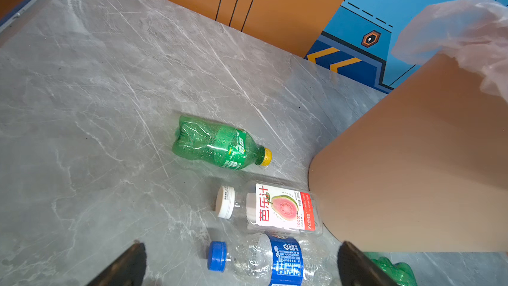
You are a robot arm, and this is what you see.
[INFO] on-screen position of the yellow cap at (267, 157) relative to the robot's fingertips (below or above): above
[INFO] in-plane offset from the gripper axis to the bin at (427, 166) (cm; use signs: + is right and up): (19.2, -2.7)
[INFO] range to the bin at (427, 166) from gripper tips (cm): 22.3
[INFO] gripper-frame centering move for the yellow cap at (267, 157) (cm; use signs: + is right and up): (4.6, -8.9)
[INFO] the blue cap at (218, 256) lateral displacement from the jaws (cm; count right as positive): -2.7
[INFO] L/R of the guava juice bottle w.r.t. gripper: right
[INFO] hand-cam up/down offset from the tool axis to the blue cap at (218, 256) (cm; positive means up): -13.1
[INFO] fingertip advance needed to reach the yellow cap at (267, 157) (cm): 22.9
